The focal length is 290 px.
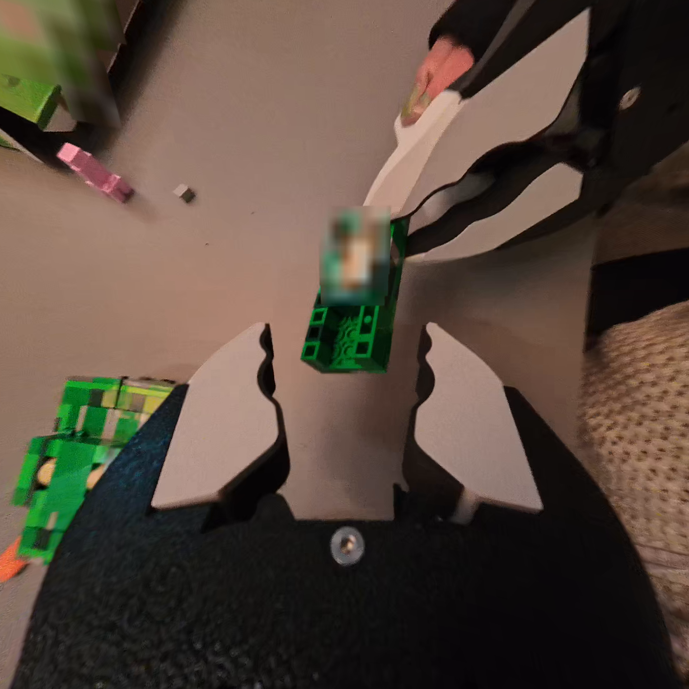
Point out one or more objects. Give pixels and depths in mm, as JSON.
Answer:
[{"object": "worktop", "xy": [231, 261], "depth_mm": 230}, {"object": "pink brick", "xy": [95, 173], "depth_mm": 226}]

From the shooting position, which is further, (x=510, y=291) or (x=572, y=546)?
(x=510, y=291)

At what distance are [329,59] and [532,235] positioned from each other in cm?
25.8

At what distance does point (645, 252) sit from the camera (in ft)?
1.224

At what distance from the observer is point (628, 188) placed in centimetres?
94.7

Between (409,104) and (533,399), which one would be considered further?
(533,399)

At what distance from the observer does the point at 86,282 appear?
0.234m

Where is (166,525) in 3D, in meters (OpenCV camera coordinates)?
(-0.034, 0.035, 0.056)

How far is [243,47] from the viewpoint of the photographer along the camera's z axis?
0.270m

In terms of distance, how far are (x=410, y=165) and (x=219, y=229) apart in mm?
180

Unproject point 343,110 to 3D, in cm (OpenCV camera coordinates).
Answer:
(-0.1, -20.3, 25.0)

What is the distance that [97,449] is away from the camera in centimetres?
14.4

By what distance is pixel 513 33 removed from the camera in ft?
0.290

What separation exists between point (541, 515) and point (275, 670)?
0.174 feet

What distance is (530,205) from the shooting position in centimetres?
13.1

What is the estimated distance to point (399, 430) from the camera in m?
0.199

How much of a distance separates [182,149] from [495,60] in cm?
26.1

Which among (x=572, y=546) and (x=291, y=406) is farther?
(x=291, y=406)
